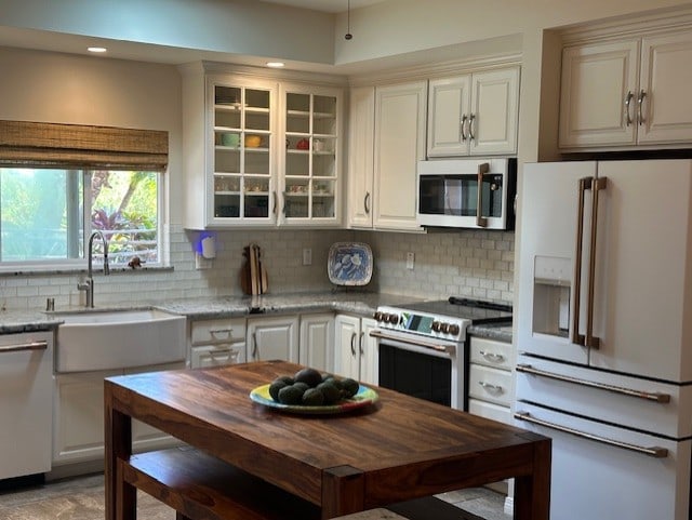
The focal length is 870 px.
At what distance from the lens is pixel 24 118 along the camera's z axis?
16.3ft

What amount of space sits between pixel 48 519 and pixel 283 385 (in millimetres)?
1933

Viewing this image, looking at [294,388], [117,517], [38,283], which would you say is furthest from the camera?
[38,283]

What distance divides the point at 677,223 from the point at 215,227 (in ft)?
9.50

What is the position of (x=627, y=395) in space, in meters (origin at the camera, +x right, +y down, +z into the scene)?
(1.17, 0.56, 3.63)

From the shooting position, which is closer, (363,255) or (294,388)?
(294,388)

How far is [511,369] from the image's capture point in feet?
14.4

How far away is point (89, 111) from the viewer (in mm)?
5207

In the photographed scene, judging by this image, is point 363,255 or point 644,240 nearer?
point 644,240

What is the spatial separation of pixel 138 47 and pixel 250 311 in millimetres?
1658

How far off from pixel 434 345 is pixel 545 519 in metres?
2.06

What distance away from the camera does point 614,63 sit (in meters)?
3.95

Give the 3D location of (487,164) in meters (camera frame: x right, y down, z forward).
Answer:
(0.76, -0.51, 4.69)

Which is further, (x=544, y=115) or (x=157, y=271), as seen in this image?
(x=157, y=271)

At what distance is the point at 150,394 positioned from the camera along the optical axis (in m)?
3.13

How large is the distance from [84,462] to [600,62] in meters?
3.44

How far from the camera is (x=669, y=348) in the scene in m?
3.48

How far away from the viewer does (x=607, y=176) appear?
3.68 m

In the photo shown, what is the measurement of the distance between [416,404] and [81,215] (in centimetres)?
302

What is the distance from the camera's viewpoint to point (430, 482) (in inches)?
95.0

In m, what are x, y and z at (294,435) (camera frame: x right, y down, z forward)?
(-0.15, 0.53, 2.62)

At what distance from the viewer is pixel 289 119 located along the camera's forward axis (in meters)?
5.70

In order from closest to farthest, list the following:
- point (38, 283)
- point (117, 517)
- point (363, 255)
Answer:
point (117, 517)
point (38, 283)
point (363, 255)
